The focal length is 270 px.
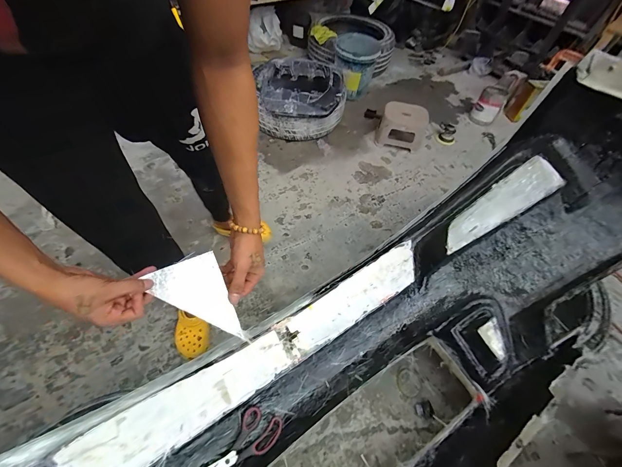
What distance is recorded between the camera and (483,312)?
2.440 feet

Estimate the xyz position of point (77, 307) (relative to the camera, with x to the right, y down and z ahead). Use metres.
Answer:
(-0.321, 0.102, 0.376)

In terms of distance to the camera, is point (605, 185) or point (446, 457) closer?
point (446, 457)

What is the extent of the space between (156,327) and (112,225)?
531mm

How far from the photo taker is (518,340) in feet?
2.48

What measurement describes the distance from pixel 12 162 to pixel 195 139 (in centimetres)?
30.6

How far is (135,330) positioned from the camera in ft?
3.14

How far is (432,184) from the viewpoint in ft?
4.93

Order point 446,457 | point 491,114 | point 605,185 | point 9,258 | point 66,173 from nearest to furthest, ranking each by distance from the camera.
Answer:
point 9,258, point 66,173, point 446,457, point 605,185, point 491,114

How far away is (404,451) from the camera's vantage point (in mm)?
820

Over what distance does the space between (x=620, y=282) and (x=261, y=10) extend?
292.4 centimetres

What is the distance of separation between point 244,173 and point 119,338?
887 millimetres

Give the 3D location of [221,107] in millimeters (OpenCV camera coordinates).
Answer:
(-121, -169, 368)

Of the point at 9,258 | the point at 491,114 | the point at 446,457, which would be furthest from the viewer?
the point at 491,114

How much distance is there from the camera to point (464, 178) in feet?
5.07

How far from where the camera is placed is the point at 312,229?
4.146 ft

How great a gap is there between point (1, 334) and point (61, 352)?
0.23 meters

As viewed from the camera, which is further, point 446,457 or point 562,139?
point 562,139

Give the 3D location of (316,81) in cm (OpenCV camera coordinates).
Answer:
(3.1, -93.7, 168.4)

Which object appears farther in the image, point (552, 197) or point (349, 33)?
point (349, 33)

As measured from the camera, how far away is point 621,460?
2.711 feet

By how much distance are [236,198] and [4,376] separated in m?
1.05

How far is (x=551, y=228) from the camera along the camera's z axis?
2.492 ft
